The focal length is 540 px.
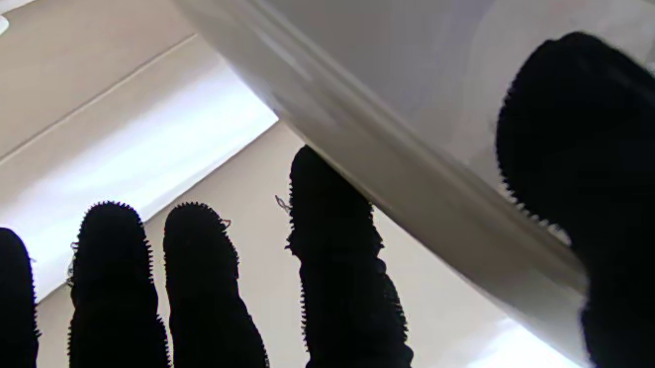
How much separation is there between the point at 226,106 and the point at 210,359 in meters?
0.290

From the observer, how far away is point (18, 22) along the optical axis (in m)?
0.323

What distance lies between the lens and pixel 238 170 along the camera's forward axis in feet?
1.214

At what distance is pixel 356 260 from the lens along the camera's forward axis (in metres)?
0.113

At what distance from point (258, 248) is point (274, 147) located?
75 mm

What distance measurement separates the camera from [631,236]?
0.217ft

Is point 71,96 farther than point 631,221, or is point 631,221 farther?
point 71,96

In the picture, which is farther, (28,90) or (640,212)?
(28,90)

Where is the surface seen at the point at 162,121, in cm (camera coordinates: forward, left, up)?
(34.5, 10.9, 4.1)

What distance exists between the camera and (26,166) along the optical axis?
0.295 metres

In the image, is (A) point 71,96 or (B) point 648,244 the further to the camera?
(A) point 71,96

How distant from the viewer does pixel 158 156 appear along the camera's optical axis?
1.117 ft

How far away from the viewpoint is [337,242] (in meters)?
0.114

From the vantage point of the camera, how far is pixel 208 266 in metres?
0.113

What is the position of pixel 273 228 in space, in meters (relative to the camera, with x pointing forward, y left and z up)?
(0.368, 0.038, -0.030)

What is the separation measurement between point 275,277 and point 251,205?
0.051m

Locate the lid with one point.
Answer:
(388, 12)
